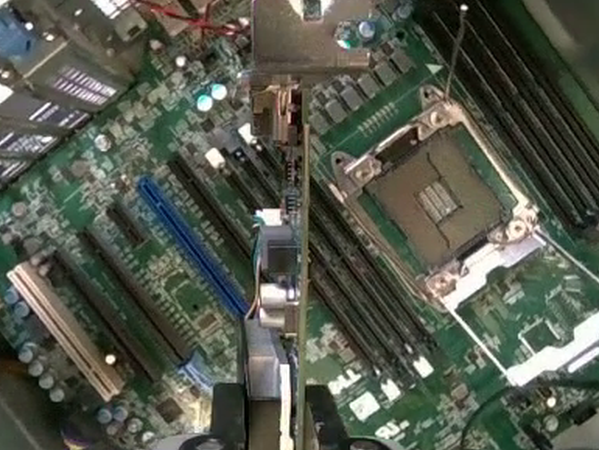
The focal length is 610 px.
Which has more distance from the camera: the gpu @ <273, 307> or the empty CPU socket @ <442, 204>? empty CPU socket
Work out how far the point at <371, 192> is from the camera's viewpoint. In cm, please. 32.1
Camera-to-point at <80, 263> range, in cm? 31.8
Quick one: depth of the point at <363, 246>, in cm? 32.1
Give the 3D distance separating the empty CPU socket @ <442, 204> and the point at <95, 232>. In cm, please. 18.2
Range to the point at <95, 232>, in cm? 31.7
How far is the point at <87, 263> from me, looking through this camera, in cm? 31.9
